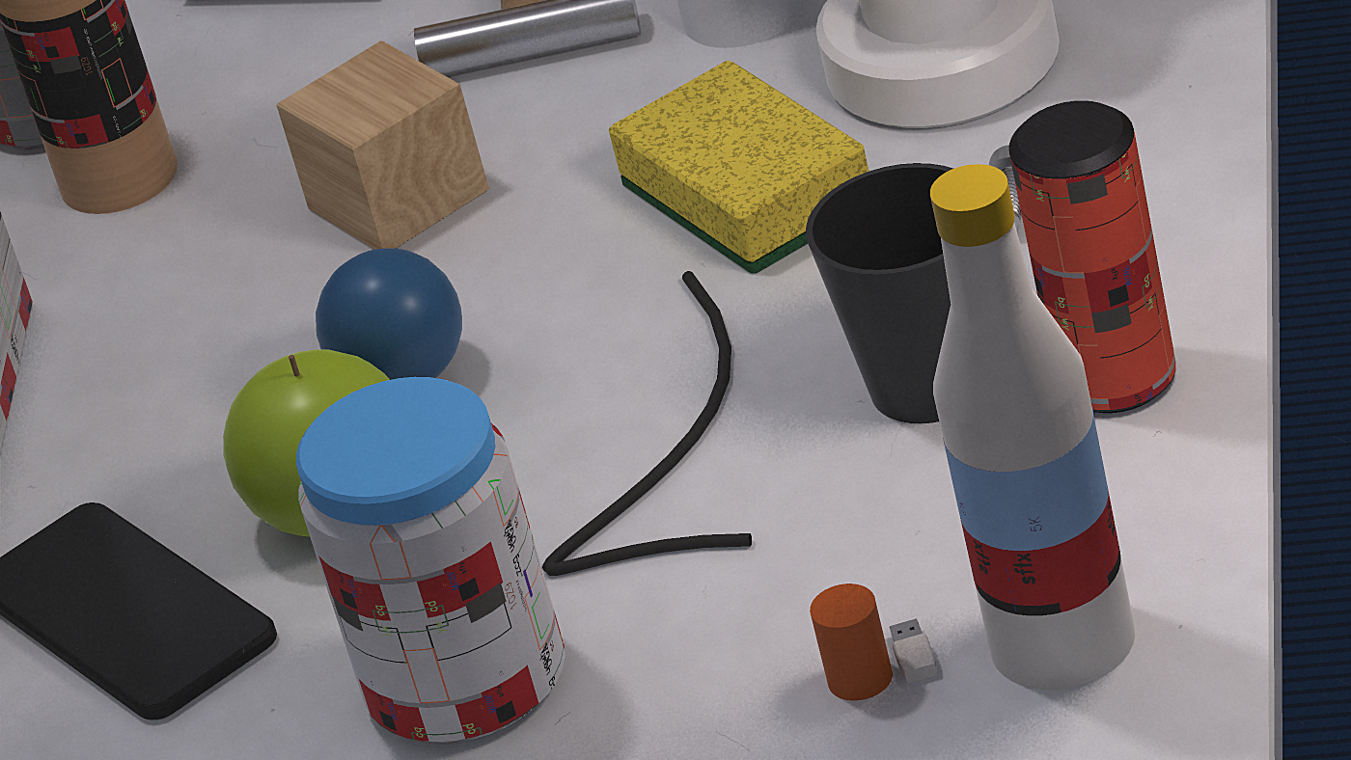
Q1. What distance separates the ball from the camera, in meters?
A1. about 2.15 m

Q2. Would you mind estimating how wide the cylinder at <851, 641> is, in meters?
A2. about 0.03 m

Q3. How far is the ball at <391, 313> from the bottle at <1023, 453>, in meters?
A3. about 0.39 m

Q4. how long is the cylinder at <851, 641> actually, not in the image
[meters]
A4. about 0.05 m

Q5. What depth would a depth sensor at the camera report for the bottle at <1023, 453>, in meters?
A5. about 1.87 m

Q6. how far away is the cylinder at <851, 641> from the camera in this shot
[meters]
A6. about 1.94 m

